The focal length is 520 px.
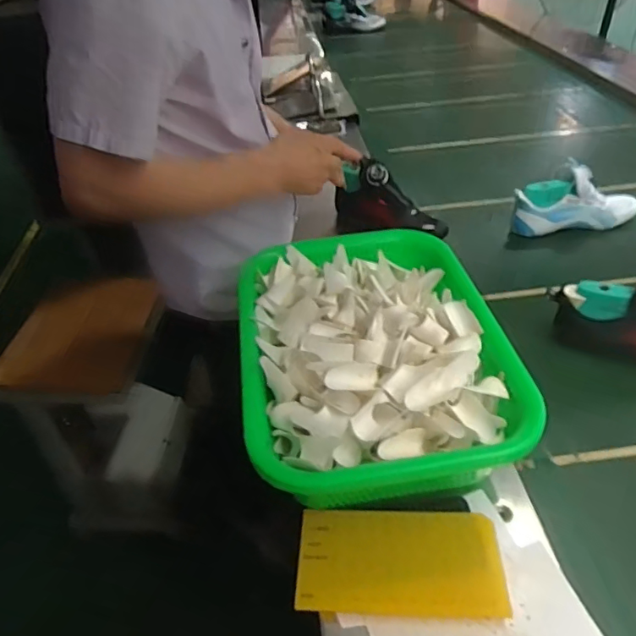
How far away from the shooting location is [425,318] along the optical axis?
1.947 ft

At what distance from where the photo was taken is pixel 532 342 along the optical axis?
0.763 meters

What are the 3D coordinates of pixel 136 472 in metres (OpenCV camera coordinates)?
(-0.482, 0.410, 1.373)

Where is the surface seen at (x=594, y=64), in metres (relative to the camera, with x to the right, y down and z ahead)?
(1.147, -1.049, 2.137)

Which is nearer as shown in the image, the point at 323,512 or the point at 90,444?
the point at 323,512

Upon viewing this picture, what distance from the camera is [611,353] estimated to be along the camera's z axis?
0.709 m

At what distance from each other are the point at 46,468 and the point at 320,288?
0.954 meters

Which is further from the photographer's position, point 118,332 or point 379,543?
point 118,332

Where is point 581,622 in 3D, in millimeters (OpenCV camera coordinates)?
(234, 271, 459)

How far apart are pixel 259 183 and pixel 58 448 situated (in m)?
0.868

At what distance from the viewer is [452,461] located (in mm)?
482

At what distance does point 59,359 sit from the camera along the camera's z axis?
110.1 cm

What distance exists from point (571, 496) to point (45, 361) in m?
0.997

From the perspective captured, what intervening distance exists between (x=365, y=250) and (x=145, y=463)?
945 mm

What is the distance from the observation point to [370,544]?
511 mm

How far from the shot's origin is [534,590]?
477mm

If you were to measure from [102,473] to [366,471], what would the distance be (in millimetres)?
1046

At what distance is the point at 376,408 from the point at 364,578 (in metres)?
0.160

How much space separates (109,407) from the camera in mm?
1265

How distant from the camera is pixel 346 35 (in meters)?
2.255

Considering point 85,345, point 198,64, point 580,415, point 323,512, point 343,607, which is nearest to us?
point 343,607

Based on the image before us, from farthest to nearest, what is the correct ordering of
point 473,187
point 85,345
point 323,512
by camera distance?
point 473,187, point 85,345, point 323,512

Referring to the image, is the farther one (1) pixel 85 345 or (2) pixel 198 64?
(1) pixel 85 345
